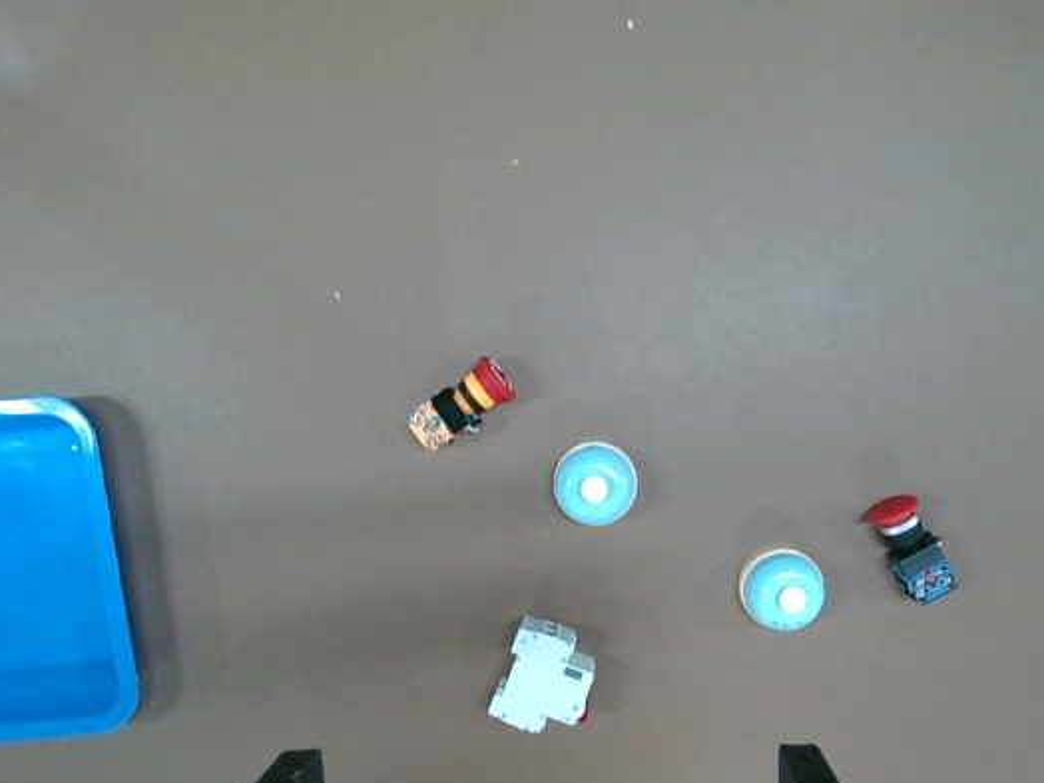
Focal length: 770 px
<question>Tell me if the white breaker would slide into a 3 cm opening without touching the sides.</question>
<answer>no</answer>
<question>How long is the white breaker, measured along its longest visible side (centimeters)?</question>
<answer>8</answer>
